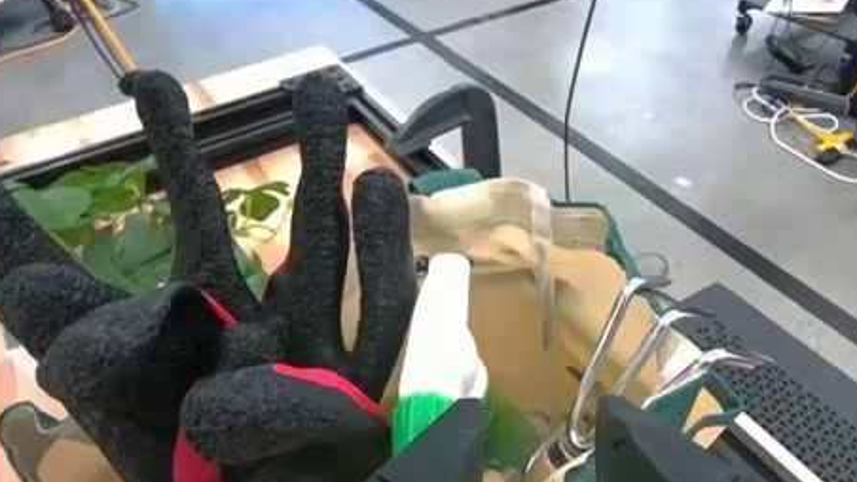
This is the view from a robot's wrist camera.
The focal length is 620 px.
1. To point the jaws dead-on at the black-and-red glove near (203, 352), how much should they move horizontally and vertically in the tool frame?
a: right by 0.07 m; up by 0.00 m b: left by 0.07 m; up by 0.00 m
b
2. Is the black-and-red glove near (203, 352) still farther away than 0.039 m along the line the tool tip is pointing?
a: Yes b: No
b
